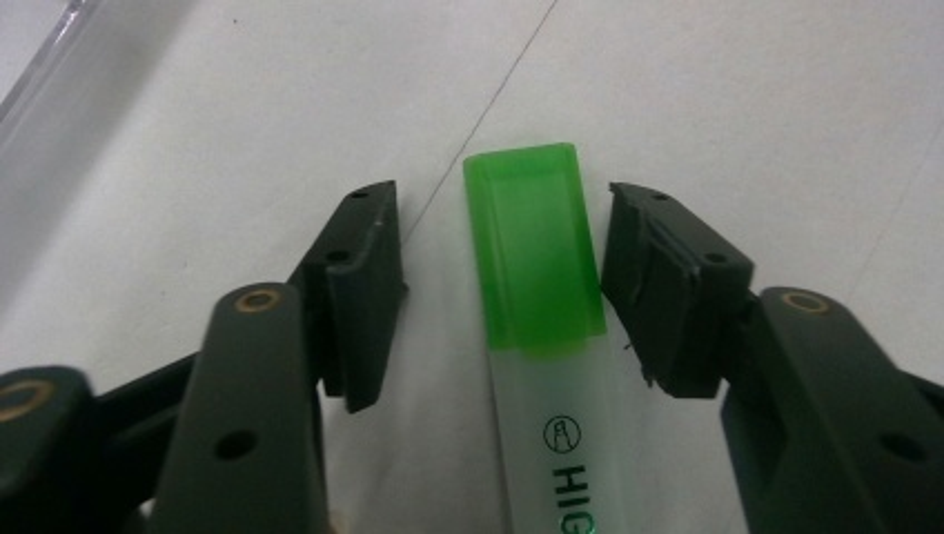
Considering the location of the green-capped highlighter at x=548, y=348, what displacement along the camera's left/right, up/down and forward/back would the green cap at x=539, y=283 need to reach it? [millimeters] right 2mm; down 12mm; back 1mm
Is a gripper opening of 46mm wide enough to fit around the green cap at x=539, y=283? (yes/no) yes
